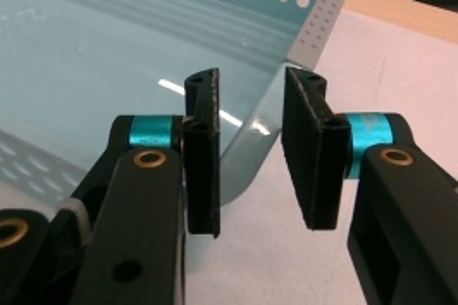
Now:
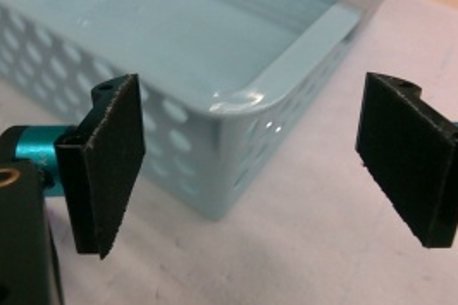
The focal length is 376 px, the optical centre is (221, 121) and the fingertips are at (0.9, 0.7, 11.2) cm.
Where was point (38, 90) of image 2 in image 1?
out of view
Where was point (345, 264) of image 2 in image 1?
[314, 298]
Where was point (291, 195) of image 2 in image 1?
[257, 234]
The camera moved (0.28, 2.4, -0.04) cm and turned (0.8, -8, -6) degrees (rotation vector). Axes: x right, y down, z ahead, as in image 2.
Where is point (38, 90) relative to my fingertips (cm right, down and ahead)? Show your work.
In image 1: out of view, so can't triangulate
Depth by eye ≈ 18.9 cm
Right of the camera = (x - centre x) * depth / focal length = (38 - 221) * 18.9 / 376 = -9.2 cm
Down from the camera = (y - centre y) * depth / focal length = (90 - 121) * 18.9 / 376 = -1.6 cm
From the fingertips = (right, down, depth) - fingertips = (-9.2, -1.6, 18.9) - (0.9, 0.7, 11.2) = (-10.1, -2.3, 7.7) cm
Between the fingers? no
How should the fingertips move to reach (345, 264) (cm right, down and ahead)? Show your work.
In image 1: (314, 298)
Lens distortion: small
Corrected for the turn = (314, 298) rotated by (-0.8, 8, 6) degrees = (352, 324)
Shift in y = 324 - 264 = 60 px
Pixels from centre = 324 - 121 = 203 px
Depth = (focal length * move down - pixels from centre * move ahead) / shift = (376 * 2.4 - 203 * (-0.04)) / 60 = (902.4 - (-8.12)) / 60 = 910.52 / 60 = 15.2 cm
Right of the camera = (x - centre x) * depth / focal length = (345 - 221) * 15.2 / 376 = 5.0 cm
Down from the camera = (y - centre y) * depth / focal length = (264 - 121) * 15.2 / 376 = 5.8 cm
From the fingertips = (right, down, depth) - fingertips = (5.0, 5.8, 15.2) - (0.9, 0.7, 11.2) = (4.1, 5.1, 4.0) cm
Between the fingers? no
